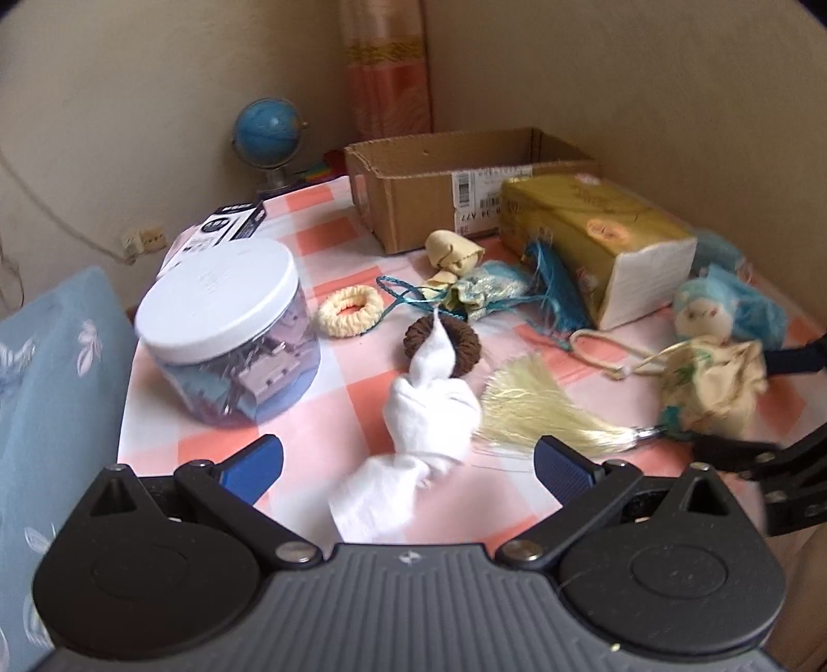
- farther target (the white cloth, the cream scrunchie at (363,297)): The cream scrunchie.
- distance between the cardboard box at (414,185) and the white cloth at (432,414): 7.5 inches.
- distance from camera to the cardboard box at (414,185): 10.8 inches.
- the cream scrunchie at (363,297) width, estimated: 1.7 inches.
